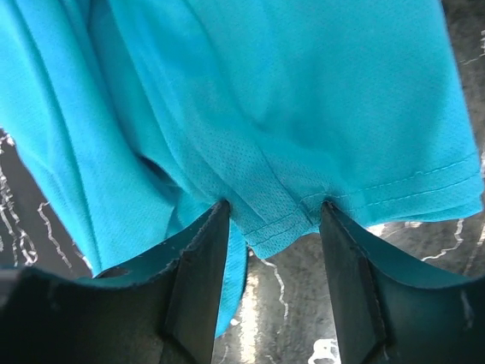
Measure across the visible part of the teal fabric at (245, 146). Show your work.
Actual size ≈ 19.4 cm
Edges: (17, 146), (475, 146)
Apparent size = 475 − 17 = 458 px
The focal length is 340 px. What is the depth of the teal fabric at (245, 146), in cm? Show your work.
Distance = focal length × actual size / apparent size = 340 × 19.4 / 458 = 14.4 cm
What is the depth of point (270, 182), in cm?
14.5
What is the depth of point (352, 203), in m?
0.14
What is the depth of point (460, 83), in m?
0.13
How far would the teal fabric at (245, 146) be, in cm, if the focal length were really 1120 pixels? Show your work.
Distance = focal length × actual size / apparent size = 1120 × 19.4 / 458 = 47.4 cm
